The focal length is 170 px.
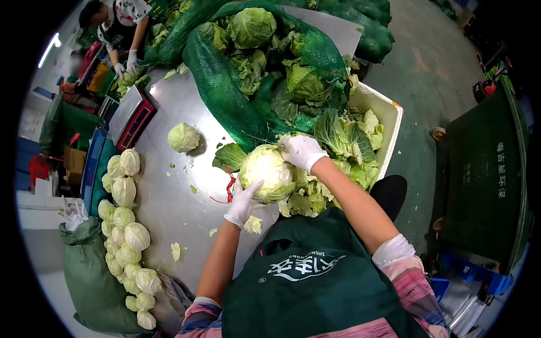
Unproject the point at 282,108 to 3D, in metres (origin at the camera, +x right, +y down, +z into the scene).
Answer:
(0.017, -0.228, 0.590)

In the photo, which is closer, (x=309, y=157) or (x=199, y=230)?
(x=309, y=157)

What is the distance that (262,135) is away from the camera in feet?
1.80

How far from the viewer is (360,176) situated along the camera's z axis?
58.8 cm

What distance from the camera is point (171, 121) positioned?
667 millimetres

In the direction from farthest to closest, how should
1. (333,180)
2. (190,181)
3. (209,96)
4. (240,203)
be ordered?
(190,181) > (209,96) > (240,203) > (333,180)

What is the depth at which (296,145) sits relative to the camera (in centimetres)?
38.7

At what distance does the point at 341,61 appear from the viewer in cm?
43.8

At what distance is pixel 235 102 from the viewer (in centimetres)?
46.0

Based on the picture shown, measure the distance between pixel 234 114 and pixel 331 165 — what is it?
0.32 metres

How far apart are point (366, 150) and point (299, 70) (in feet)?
1.43

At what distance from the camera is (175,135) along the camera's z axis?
52.8 centimetres

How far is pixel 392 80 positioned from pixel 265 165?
2398mm

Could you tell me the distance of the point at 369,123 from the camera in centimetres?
77.9

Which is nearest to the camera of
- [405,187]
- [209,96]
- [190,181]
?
[209,96]

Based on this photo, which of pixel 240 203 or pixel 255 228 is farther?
pixel 255 228

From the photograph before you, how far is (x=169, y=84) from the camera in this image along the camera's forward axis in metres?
0.71

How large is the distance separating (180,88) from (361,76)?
1.37m

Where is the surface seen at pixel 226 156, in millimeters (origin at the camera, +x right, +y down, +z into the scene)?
(-185, -54, 602)

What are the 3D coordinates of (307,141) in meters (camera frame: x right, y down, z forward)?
(0.069, -0.071, 0.389)

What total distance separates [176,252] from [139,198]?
0.34m

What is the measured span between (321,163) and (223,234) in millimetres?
276

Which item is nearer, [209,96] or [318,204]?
[209,96]
